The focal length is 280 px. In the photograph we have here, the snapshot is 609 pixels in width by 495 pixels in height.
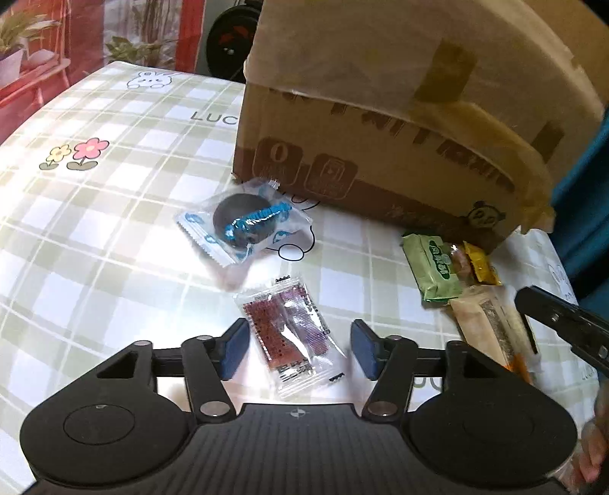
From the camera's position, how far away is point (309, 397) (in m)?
0.17

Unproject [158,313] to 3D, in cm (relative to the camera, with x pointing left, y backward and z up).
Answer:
(9.2, -16.5, -3.5)

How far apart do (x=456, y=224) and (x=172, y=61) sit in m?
1.07

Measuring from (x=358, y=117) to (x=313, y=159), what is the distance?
2.00 inches

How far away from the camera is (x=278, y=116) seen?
187 mm

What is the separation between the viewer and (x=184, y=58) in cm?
81.0

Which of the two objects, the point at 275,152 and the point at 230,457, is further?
the point at 275,152

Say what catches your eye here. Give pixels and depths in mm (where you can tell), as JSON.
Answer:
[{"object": "green packet", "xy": [438, 267], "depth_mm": 230}, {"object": "big taped cardboard box", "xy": [381, 152], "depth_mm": 203}, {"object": "reddish-brown bar", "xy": [294, 328], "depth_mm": 187}, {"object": "clear blue-printed wrapper", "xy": [244, 225]}, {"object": "checked tablecloth", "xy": [114, 236], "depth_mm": 183}, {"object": "speckled window", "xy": [496, 325]}]

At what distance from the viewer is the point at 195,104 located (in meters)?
0.31

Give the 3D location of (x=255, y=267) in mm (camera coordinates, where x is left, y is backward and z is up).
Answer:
(33, -204, -5)

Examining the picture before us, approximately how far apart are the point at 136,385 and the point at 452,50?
8.89 inches

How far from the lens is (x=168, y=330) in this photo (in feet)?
0.53

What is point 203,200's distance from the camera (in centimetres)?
22.4

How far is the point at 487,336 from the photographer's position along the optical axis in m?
0.19

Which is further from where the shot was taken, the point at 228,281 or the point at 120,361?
the point at 228,281

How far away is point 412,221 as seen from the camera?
0.850ft

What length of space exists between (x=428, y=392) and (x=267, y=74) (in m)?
0.25

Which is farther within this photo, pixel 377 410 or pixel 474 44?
pixel 474 44
